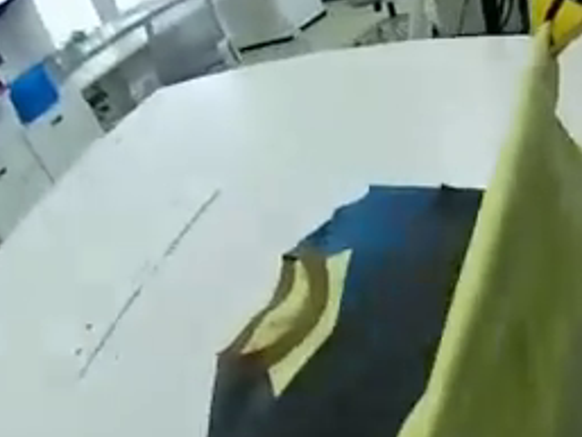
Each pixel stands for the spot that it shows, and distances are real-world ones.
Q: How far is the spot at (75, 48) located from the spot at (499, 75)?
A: 550.8 cm.
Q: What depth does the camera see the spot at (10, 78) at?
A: 560.7 cm.
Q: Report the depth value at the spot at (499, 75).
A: 61.3 cm.
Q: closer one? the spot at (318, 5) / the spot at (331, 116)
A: The spot at (331, 116).
